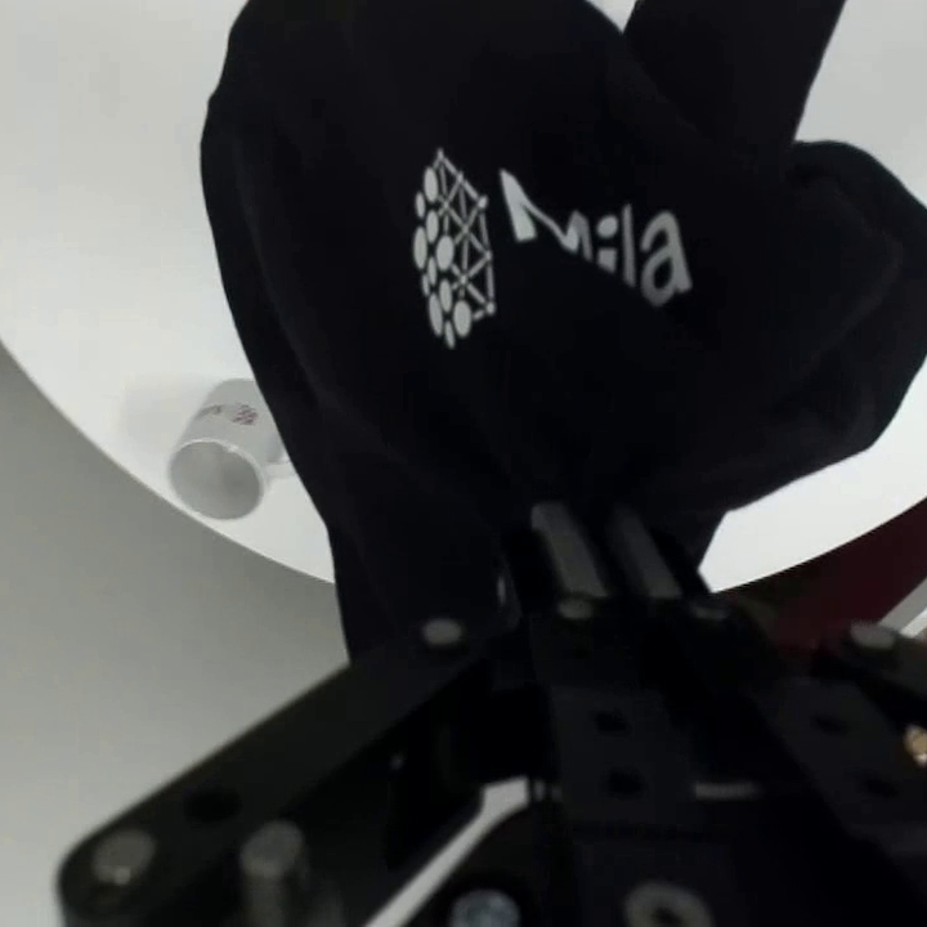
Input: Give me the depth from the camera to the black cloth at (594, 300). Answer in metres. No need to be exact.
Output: Close to 0.19m.
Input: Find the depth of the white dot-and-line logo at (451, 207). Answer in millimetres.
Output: That's 201mm.
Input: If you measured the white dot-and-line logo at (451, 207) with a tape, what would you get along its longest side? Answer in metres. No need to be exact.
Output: That's around 0.04m.
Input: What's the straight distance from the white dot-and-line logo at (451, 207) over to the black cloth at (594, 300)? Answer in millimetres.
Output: About 38mm apart.
